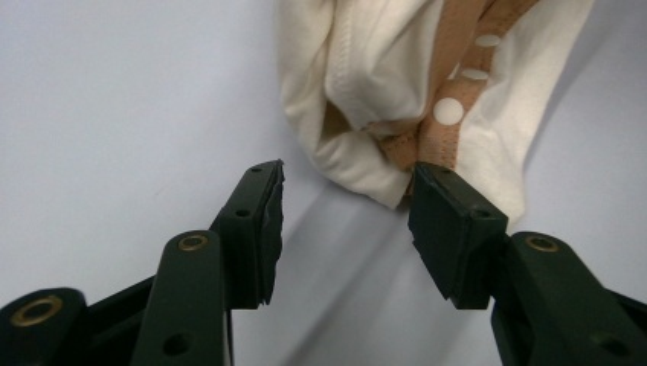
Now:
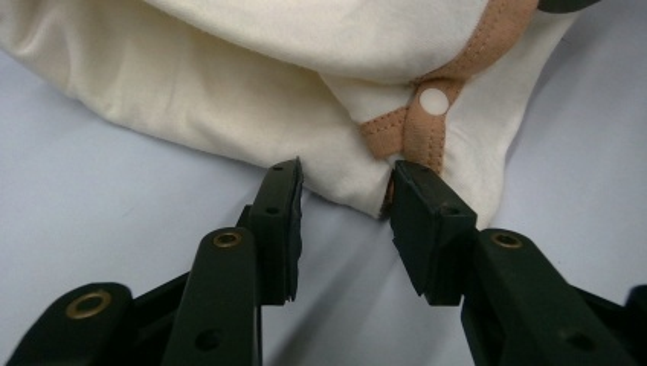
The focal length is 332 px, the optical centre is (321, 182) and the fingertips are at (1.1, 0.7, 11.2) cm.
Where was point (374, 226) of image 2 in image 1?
[392, 218]
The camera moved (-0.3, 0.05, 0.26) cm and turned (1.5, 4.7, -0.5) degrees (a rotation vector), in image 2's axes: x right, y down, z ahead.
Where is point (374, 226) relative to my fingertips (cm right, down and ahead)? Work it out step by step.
Same point in image 1: (392, 218)
Lens distortion: small
Corrected for the turn = (392, 218) rotated by (-1.5, -4.7, 0.5) degrees = (364, 227)
Parallax in x = 364 - 374 = -10 px
Pixels from centre = 364 - 321 = 43 px
Depth = (focal length × move right - pixels from centre × move ahead) / parallax = (332 × (-0.3) - 43 × 0.26) / (-10) = (-99.6 - 11.18) / (-10) = -110.78 / (-10) = 11.1 cm
Right of the camera = (x - centre x) × depth / focal length = (374 - 321) × 11.1 / 332 = 1.8 cm
Down from the camera = (y - centre y) × depth / focal length = (226 - 182) × 11.1 / 332 = 1.5 cm
From the fingertips = (right, down, depth) - fingertips = (1.8, 1.5, 11.1) - (1.1, 0.7, 11.2) = (0.7, 0.8, -0.1) cm
If I closed now, would that point be between the fingertips? yes
